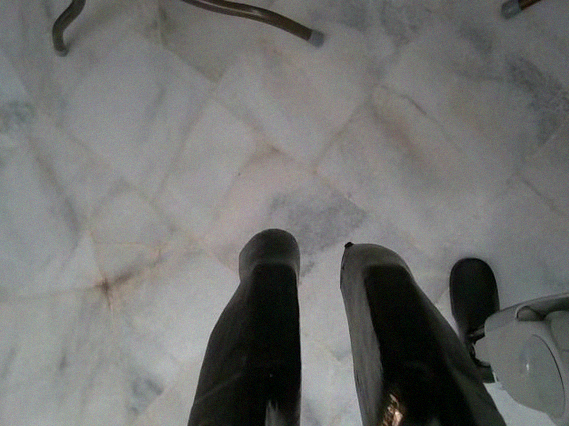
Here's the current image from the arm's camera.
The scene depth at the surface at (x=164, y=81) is 0.818 metres.
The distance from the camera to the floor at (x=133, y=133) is 0.834 metres.
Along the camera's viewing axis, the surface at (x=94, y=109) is 0.873 metres out.
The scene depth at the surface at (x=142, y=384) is 0.792 metres.
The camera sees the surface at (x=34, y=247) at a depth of 0.901 metres.
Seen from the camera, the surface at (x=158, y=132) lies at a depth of 0.812 metres.
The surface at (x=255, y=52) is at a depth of 0.749 metres.
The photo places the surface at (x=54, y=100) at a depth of 0.907 metres.
